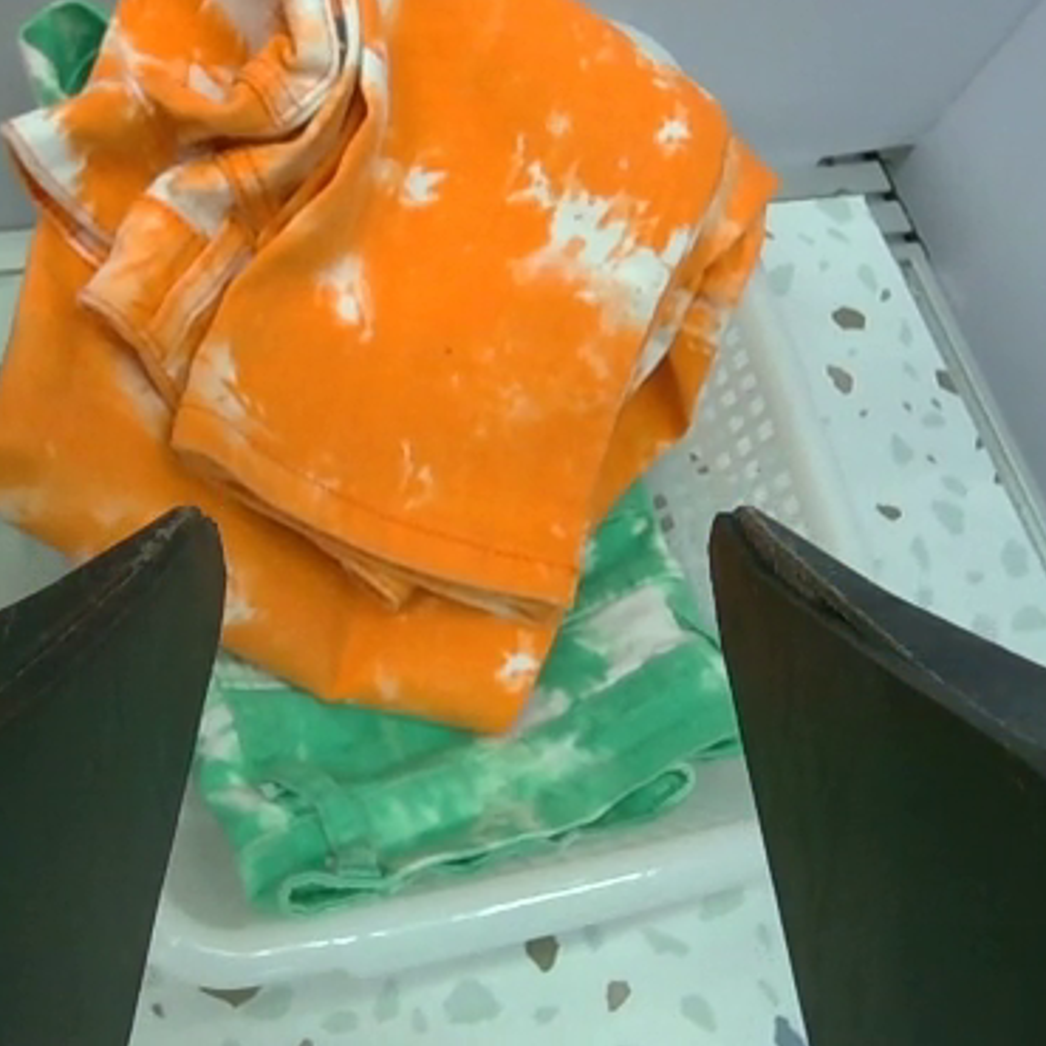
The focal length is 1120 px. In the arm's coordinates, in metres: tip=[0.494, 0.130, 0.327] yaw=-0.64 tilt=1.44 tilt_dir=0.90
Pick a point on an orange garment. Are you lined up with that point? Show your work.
Orange garment: pixel (414, 233)
Going straight down, the gripper lands at: (338, 838)
Gap right in the image: about 0.011 m
Gap up in the image: about 0.189 m
Image right, in the arm's axes = (cos(yaw), sin(yaw)) = (cos(-0.64), sin(-0.64)) = (0.802, -0.597)
Image up, in the arm's axes = (-sin(yaw), cos(yaw)) = (0.597, 0.802)
Move = gap right * image right + gap up * image up = 0.011 * (0.802, -0.597) + 0.189 * (0.597, 0.802) = (0.122, 0.145) m
New position = tip + move = (0.494, 0.130) + (0.122, 0.145) = (0.616, 0.275) m
Length of the move = sqrt(0.122^2 + 0.145^2) = 0.189 m
Lined up (within 0.02 m)? 0.189 >= 0.02, so no
